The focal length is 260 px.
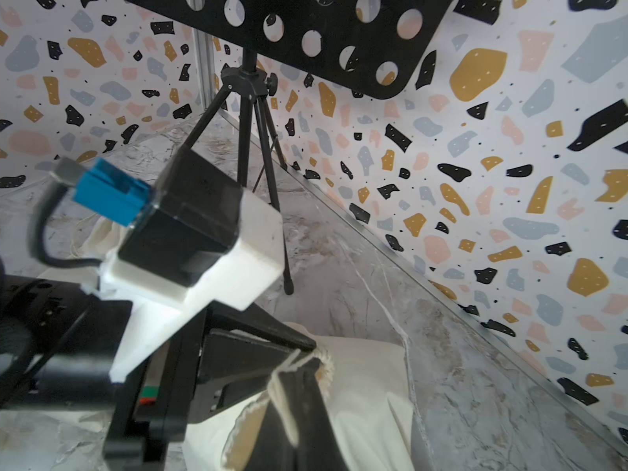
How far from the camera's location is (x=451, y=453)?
0.419 m

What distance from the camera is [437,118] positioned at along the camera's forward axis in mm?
434

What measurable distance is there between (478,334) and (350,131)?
46.7cm

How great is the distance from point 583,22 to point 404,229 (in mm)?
360

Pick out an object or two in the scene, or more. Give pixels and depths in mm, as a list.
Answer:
- drawstring (280, 397): 78 mm

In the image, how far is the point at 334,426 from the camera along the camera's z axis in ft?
1.057

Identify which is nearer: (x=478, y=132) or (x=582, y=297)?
(x=478, y=132)

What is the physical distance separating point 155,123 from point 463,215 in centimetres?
75.7

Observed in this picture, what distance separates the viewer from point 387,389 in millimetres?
332

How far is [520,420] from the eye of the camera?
1.554ft

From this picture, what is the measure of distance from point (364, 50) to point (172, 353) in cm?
30.5

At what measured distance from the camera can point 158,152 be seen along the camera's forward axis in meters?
0.597

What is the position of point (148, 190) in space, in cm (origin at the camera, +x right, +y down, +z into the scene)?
(-5.0, -1.3, 7.7)

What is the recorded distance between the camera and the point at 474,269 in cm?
53.3

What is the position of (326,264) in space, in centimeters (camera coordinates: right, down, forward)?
(2.3, 5.5, 54.1)

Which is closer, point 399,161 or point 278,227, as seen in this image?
point 278,227

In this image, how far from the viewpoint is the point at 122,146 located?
640 millimetres

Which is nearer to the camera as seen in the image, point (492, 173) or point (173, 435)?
point (173, 435)
